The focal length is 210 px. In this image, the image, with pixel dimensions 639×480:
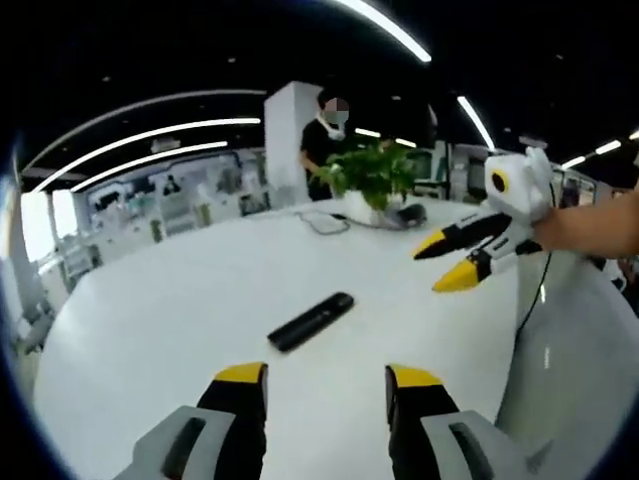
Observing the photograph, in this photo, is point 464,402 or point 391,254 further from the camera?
point 391,254

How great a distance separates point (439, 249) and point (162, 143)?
4818mm

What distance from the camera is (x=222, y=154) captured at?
3.850 metres

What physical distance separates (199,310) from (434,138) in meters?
2.117

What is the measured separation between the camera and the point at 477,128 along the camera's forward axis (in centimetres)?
273.4

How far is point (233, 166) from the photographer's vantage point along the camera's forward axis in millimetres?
3896

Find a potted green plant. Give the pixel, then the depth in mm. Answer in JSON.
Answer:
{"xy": [370, 174], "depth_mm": 677}

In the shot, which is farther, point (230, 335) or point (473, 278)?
point (230, 335)

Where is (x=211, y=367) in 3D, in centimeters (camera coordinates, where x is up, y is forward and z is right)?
(-16.1, 21.5, -14.4)

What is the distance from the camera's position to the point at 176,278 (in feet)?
1.510

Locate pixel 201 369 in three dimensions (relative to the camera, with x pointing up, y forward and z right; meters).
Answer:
(-0.165, 0.210, -0.159)

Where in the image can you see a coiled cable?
(323, 222)

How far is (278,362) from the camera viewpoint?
231mm

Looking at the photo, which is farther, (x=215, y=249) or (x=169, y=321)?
(x=215, y=249)

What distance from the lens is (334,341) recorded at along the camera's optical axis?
0.865ft

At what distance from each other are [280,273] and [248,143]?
4.443 m

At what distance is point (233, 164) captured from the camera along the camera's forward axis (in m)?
3.954

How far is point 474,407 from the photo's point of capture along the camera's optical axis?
0.125m

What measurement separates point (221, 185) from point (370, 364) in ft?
12.945

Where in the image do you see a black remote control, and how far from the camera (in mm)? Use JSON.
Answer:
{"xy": [310, 321], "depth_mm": 289}

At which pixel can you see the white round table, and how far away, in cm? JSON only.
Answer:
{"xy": [177, 301], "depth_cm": 36.3}
